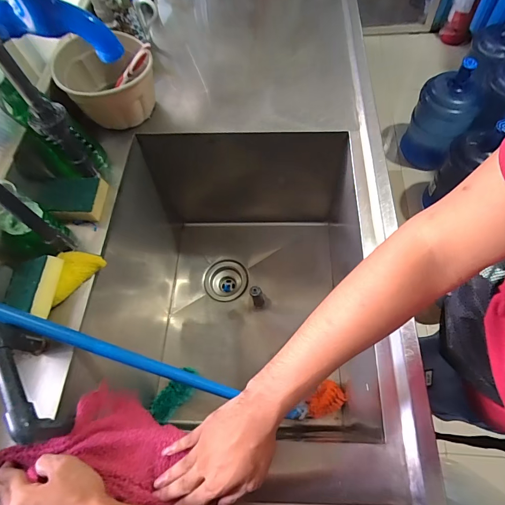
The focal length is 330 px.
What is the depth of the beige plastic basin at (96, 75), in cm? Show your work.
Endpoints: (51, 76), (153, 76)
Real span: about 20.0 cm
Span in the image = 153 - 51 = 102 px
Distance = focal length * real span / span in the image = 330 * 20.0 / 102 = 64.7 cm
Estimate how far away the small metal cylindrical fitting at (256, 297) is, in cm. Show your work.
Endpoints: (253, 285), (261, 308)
Real span: about 5.9 cm
Span in the image = sqrt((261 - 253)^2 + (308 - 285)^2) = 24 px
Distance = focal length * real span / span in the image = 330 * 5.9 / 24 = 81.1 cm
